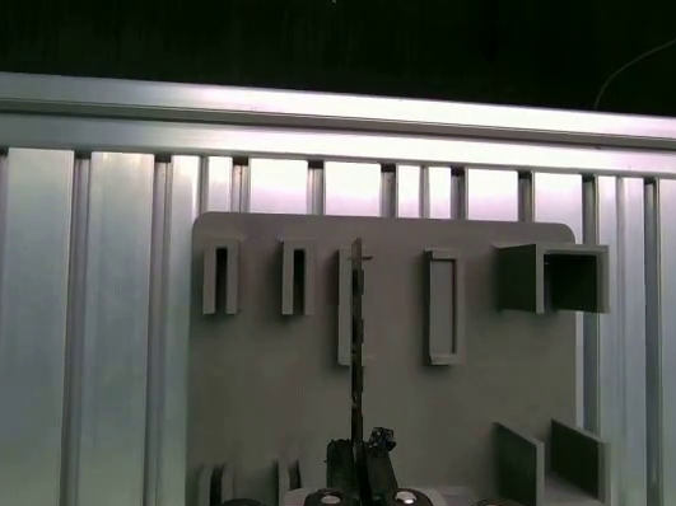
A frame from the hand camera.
### Which is further off, the dark floor at column 237, row 1 or the surface at column 138, row 406?
the dark floor at column 237, row 1

### Which is further off, the surface at column 350, row 209 or the surface at column 363, row 500?
the surface at column 350, row 209

### Which is further off, the surface at column 621, row 226 or the surface at column 181, row 383?
the surface at column 621, row 226

